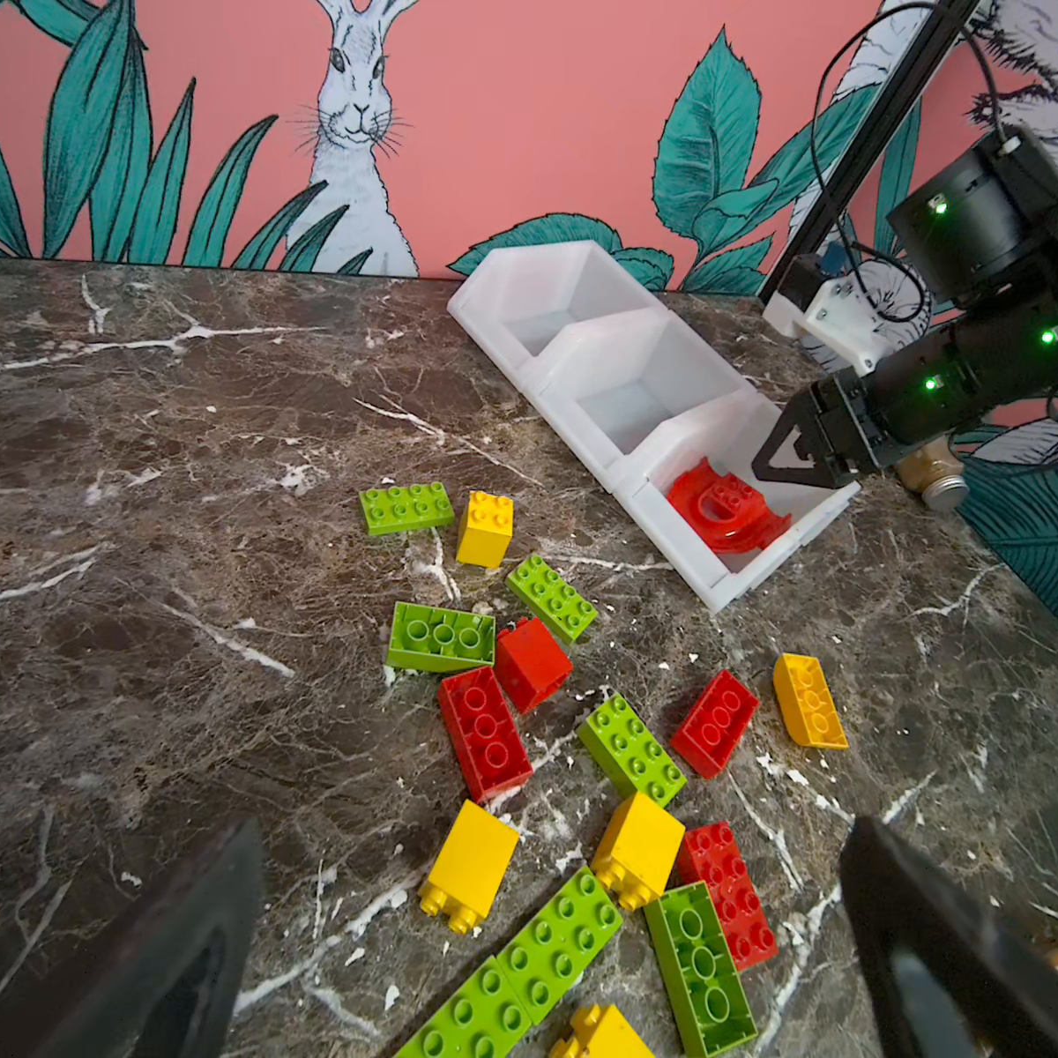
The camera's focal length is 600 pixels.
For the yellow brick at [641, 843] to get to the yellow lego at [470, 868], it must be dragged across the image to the left.
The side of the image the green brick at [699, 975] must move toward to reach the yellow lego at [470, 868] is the left.
